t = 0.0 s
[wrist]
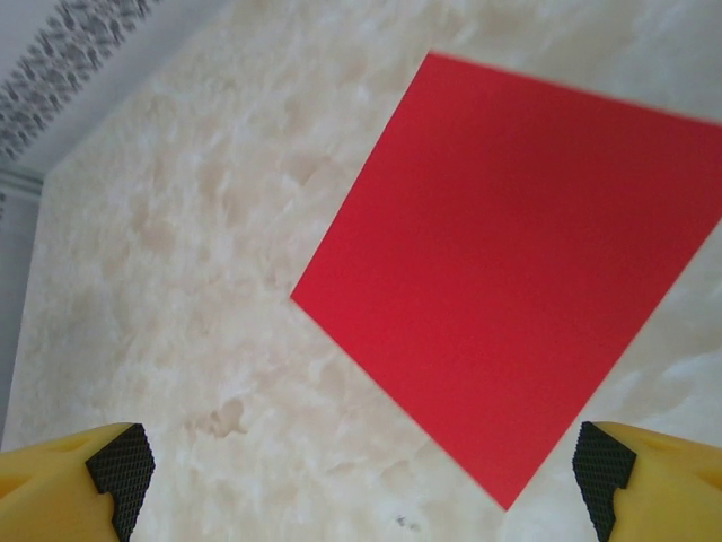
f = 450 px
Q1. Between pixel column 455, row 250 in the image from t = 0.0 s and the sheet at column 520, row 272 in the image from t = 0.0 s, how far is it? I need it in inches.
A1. 1.5 inches.

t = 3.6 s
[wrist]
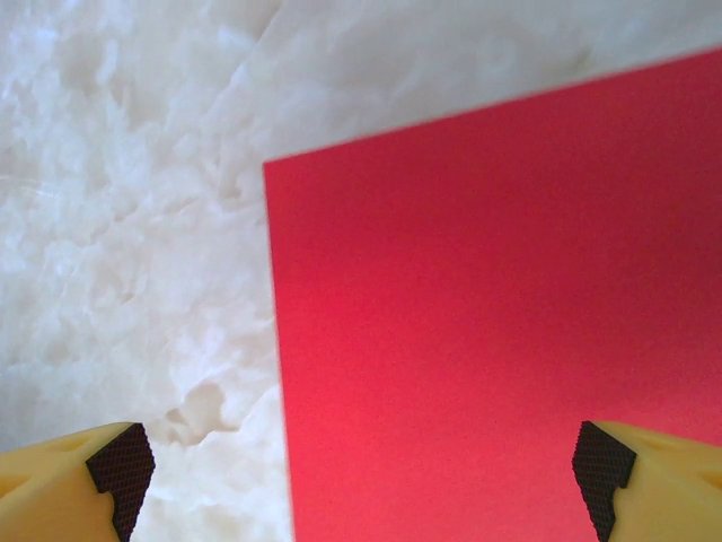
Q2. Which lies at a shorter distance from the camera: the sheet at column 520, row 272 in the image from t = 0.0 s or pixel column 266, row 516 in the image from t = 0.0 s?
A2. The sheet at column 520, row 272 in the image from t = 0.0 s.

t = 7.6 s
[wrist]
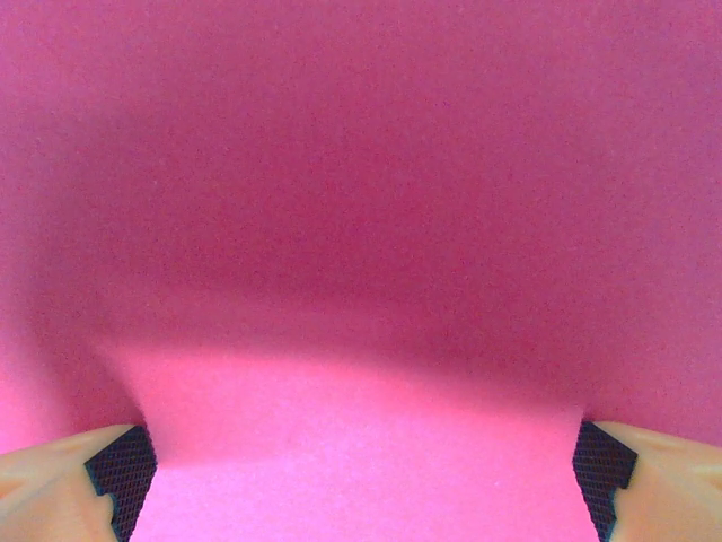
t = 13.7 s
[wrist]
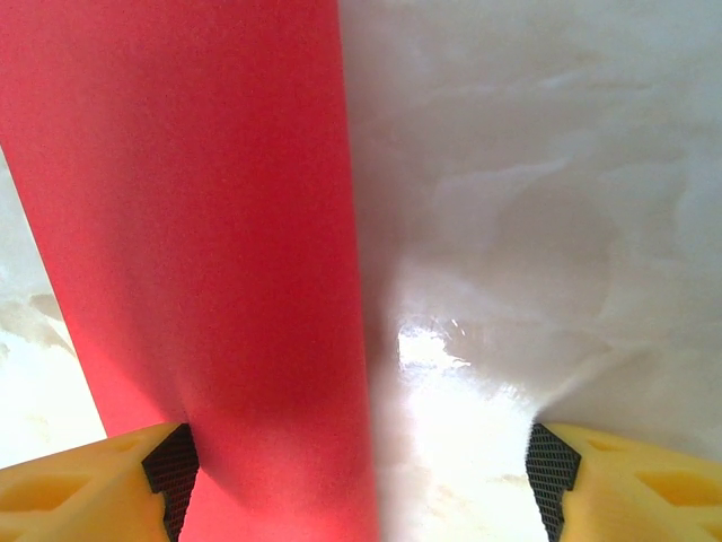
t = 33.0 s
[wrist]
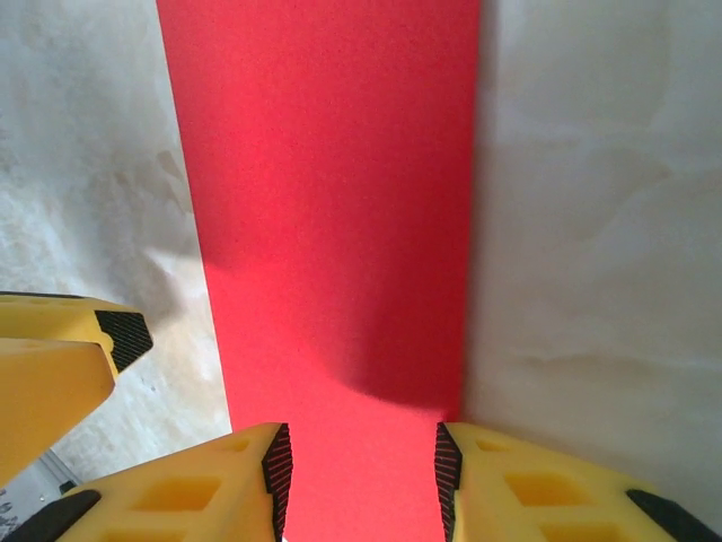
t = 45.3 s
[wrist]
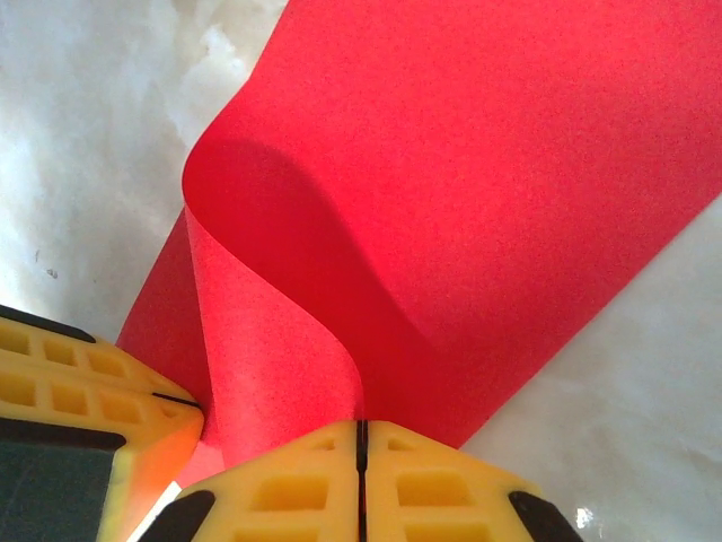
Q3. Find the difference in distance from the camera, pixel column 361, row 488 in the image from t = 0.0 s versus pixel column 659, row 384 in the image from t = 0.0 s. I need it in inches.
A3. 2.9 inches.

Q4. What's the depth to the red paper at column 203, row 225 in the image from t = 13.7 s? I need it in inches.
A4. 3.3 inches.

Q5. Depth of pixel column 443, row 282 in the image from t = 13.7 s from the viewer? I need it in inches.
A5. 3.3 inches.

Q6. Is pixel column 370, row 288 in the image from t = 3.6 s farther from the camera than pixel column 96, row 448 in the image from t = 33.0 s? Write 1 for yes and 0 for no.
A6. 0

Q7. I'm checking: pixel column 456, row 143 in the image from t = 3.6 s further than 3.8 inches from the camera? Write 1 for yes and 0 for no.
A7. 1

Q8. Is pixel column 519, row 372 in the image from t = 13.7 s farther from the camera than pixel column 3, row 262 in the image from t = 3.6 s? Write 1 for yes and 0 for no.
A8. 0

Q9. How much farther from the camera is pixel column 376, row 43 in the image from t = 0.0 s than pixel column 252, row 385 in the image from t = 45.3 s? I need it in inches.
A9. 8.1 inches.

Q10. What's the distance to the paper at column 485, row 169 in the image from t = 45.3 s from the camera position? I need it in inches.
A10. 3.5 inches.

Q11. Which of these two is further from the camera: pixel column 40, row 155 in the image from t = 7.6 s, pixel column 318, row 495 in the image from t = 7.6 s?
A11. Pixel column 318, row 495 in the image from t = 7.6 s.

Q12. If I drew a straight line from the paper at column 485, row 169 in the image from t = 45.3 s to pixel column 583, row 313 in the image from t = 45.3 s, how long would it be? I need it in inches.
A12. 1.3 inches.

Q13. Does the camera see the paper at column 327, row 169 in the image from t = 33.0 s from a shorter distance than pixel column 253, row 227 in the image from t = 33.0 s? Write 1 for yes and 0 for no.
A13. 1

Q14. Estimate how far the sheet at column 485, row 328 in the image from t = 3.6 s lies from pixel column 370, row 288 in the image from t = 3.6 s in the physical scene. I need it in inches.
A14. 1.9 inches.

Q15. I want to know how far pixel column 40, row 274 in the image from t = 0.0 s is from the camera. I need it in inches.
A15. 26.3 inches.

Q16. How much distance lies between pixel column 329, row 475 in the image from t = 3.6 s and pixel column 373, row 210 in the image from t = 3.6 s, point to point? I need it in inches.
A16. 4.5 inches.

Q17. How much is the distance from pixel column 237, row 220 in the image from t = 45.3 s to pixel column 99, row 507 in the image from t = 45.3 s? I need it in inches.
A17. 2.8 inches.

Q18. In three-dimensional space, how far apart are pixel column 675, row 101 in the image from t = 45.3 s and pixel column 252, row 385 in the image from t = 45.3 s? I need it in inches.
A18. 4.2 inches.

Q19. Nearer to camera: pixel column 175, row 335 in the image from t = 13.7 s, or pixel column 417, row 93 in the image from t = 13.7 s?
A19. Pixel column 417, row 93 in the image from t = 13.7 s.

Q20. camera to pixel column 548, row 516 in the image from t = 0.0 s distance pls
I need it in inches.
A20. 7.5 inches.

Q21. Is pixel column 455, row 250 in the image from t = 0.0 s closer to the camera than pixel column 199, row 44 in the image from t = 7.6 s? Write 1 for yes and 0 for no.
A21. 0

